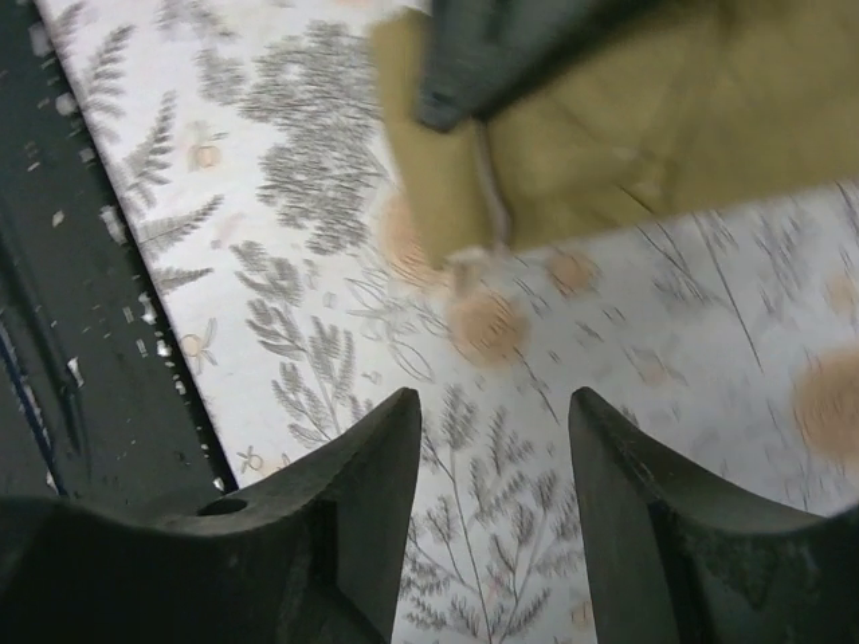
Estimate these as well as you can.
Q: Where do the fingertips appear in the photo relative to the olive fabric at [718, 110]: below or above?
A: below
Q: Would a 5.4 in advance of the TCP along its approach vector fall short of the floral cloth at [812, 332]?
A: no
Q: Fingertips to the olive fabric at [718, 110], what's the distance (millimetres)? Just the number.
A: 137
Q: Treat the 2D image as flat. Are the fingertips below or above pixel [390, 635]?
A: above
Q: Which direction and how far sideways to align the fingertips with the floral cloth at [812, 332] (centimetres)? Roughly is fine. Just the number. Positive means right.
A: 12
